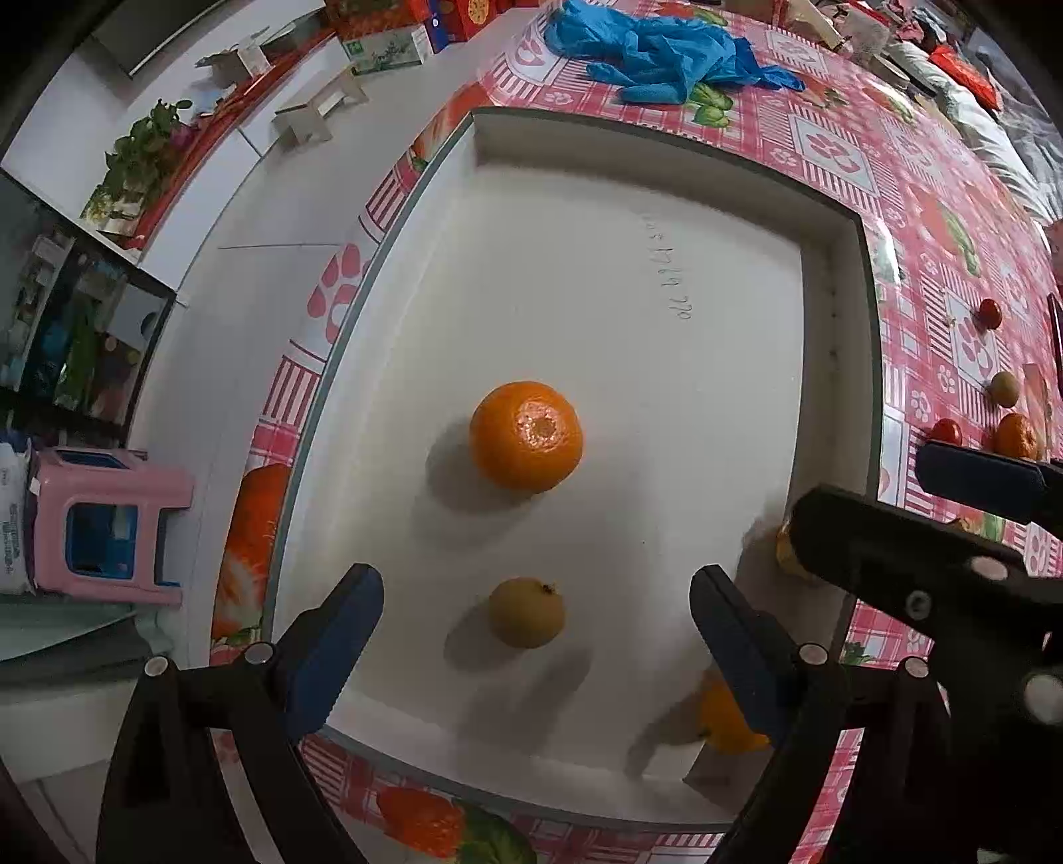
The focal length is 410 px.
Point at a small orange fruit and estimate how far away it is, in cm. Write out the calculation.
Pixel: (525, 436)
Endpoints: (485, 397), (565, 477)
Size in the image = √((565 − 485)² + (477 − 397)²) = 113 px
Actual size ≈ 3.7 cm
Distance from the camera = focal length × actual size / size in the image = 410 × 3.7 / 113 = 13.4 cm
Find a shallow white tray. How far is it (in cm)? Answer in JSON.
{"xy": [695, 298], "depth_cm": 16.4}
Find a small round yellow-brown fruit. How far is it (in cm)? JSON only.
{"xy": [525, 610], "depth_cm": 13.0}
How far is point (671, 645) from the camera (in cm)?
14.3
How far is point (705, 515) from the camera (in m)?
0.150
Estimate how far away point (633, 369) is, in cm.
16.1
